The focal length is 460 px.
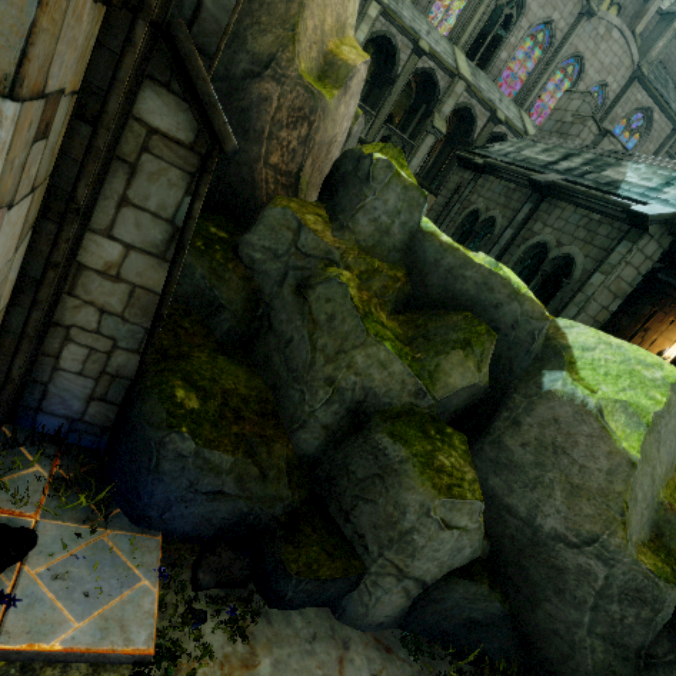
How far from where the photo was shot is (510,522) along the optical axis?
531 centimetres

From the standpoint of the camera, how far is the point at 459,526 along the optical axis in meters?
4.75

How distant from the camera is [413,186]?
629cm

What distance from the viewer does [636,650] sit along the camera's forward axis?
4915mm

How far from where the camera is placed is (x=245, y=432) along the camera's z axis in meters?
5.02

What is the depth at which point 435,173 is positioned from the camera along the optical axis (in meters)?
30.8

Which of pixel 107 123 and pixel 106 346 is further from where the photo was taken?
pixel 106 346

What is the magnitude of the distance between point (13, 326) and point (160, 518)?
2324 millimetres

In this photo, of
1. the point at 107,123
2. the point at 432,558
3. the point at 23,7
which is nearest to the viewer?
the point at 23,7

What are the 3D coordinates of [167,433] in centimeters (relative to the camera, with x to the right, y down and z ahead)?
(-164, 94, 437)

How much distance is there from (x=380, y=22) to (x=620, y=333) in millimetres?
19652

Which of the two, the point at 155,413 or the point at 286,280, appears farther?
the point at 286,280

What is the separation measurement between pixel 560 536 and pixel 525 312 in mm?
2702

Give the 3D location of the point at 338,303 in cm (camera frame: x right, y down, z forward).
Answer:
(0, -39, 555)

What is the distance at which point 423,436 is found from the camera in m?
5.08

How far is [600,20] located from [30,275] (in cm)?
3663

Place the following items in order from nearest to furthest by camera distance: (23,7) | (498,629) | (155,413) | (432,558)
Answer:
1. (23,7)
2. (155,413)
3. (432,558)
4. (498,629)

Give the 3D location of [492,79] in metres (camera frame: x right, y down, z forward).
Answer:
(9.55, -15.87, 29.16)

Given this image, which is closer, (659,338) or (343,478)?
(343,478)

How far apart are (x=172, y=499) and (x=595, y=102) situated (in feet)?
61.6

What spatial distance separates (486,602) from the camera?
5172 mm

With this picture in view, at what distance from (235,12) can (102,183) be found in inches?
69.0

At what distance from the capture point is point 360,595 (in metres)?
4.99
